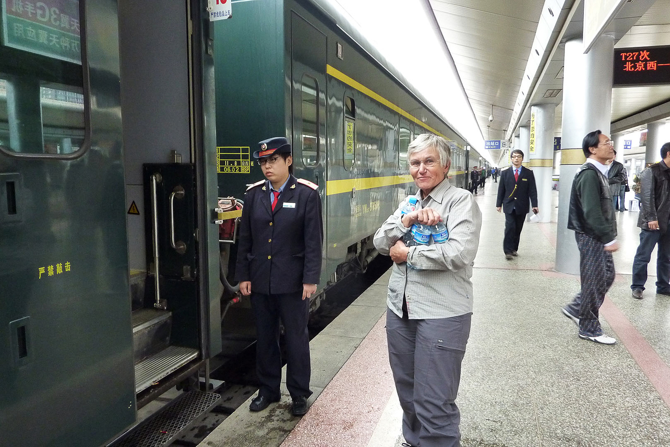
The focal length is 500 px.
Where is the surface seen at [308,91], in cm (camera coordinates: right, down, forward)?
(-23, -118, 443)

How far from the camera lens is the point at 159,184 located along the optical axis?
3.10 meters

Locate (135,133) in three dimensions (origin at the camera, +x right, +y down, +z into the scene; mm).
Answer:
(-1310, -594, 3271)

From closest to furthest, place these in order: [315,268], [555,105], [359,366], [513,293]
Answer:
1. [315,268]
2. [359,366]
3. [513,293]
4. [555,105]

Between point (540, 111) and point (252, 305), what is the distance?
47.1ft

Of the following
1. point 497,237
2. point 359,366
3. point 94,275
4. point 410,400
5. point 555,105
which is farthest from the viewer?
point 555,105

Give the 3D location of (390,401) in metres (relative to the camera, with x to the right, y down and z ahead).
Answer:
(0.37, 1.21, 3.36)

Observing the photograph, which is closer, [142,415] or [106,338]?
[106,338]

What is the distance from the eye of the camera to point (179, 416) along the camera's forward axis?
2893 mm

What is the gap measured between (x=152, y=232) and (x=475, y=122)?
4234cm

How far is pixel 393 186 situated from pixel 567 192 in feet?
8.57

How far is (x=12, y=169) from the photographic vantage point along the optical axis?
174 cm

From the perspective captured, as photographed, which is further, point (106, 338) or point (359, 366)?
point (359, 366)

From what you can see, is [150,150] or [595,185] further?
[595,185]

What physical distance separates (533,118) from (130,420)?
15987 millimetres

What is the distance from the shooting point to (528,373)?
384cm

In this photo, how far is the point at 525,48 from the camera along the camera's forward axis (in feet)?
40.3

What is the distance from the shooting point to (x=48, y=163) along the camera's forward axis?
1.89 metres

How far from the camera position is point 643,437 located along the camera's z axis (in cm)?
293

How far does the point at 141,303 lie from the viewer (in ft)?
10.8

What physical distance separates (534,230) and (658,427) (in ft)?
36.0

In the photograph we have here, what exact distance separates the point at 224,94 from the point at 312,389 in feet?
8.28

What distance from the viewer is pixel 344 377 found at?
3.74 metres
